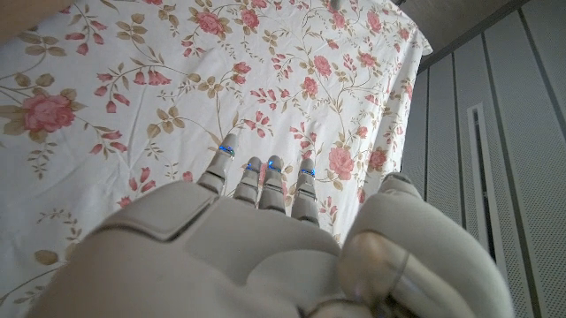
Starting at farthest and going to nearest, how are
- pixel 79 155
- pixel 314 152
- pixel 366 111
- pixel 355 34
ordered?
pixel 355 34 > pixel 366 111 > pixel 314 152 > pixel 79 155

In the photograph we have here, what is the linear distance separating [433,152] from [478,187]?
1.280 feet

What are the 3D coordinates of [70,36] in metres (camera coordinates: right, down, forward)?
(-0.367, -0.203, 0.334)

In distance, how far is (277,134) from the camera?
0.47 meters

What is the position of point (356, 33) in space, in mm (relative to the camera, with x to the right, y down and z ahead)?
(253, -443, 710)

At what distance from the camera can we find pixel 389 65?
729 mm

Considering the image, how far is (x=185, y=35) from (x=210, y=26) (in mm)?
68

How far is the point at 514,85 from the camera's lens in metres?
1.19

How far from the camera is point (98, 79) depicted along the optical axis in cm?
33.9

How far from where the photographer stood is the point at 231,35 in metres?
0.48

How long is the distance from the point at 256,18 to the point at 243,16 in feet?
0.12

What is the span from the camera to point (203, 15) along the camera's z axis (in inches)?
18.05

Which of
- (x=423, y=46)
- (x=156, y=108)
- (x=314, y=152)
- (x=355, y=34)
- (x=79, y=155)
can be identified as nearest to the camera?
(x=79, y=155)

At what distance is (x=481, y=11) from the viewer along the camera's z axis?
4.916ft

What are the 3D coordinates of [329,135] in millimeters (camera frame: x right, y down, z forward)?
(118, -77, 542)

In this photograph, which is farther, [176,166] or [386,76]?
[386,76]

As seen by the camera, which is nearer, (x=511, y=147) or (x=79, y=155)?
(x=79, y=155)

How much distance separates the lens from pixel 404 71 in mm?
797

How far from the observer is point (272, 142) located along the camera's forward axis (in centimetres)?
46.5

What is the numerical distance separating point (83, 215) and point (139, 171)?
0.293ft

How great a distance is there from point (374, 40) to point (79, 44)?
33.09 inches

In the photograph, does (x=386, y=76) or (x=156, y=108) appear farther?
(x=386, y=76)

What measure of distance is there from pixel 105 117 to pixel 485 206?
1531 millimetres
